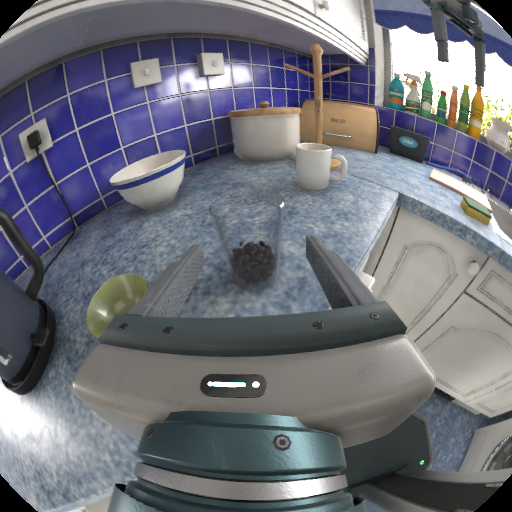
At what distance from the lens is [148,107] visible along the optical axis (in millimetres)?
414

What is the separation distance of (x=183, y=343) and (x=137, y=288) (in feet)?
0.631

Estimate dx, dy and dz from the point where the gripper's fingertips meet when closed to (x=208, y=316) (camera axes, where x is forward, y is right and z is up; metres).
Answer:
(0.003, -0.050, -0.072)

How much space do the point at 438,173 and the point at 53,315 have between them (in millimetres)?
1151

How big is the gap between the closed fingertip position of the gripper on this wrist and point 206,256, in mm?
102

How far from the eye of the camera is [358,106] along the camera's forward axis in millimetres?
665

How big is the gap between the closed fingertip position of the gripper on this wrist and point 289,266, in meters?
0.068

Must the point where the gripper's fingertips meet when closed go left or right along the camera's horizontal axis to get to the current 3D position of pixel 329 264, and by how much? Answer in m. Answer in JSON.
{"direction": "right", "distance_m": 0.054}

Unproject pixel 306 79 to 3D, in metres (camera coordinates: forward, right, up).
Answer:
(0.761, 0.267, 0.932)

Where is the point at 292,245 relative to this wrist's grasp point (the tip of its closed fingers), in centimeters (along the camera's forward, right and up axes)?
(7.7, 5.4, 0.9)

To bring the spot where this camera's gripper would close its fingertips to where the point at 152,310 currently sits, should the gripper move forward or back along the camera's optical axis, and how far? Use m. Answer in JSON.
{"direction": "back", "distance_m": 0.105}

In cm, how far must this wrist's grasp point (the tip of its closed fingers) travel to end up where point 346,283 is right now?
11.4

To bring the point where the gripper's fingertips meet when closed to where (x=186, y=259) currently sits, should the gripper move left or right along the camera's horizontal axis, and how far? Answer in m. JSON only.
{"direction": "left", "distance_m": 0.058}

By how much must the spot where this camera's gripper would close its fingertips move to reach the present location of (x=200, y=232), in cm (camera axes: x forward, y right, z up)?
(12.0, -9.1, 3.3)

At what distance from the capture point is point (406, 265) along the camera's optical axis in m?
0.508

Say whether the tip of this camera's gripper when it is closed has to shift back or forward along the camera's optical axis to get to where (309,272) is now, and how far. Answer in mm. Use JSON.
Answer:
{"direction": "forward", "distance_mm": 37}

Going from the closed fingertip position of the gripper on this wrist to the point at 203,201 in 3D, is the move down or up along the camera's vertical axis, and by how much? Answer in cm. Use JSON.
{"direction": "up", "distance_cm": 11.1}

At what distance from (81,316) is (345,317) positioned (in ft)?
1.086

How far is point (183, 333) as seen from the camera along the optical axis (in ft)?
0.232

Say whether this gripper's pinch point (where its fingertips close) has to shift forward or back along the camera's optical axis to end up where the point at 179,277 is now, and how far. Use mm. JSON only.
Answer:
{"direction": "back", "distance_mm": 64}
